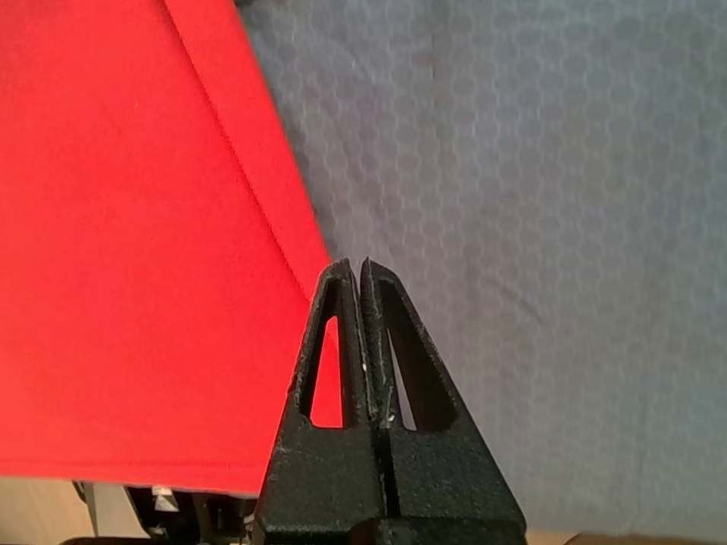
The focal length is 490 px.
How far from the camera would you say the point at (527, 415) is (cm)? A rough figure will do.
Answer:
19cm.
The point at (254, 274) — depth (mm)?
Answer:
169mm.
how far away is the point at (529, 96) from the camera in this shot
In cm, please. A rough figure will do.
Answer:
14cm.
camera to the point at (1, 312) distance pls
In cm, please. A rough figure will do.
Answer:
19cm.
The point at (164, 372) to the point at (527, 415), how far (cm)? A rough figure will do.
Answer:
14cm.
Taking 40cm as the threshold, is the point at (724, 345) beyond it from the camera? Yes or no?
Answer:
No.
